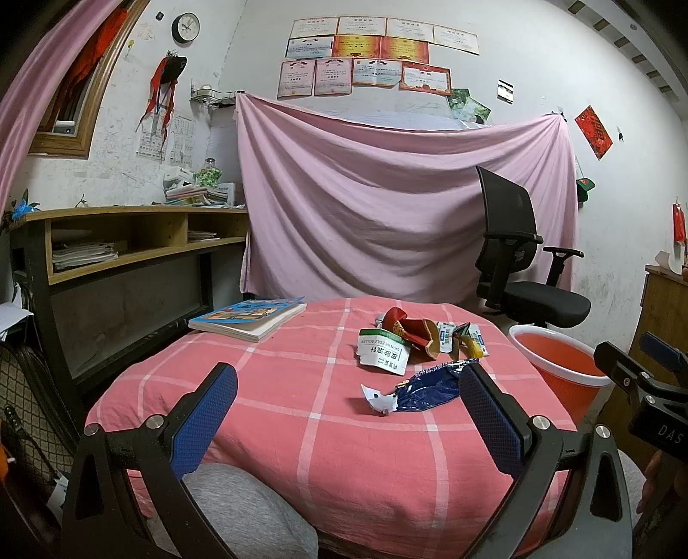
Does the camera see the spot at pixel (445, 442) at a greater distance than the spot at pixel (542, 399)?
no
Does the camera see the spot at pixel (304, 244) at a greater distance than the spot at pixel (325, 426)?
yes
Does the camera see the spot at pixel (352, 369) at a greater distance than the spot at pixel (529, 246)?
no
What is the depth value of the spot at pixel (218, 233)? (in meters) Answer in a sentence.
The camera depth at the spot at pixel (218, 233) is 1.156 m.
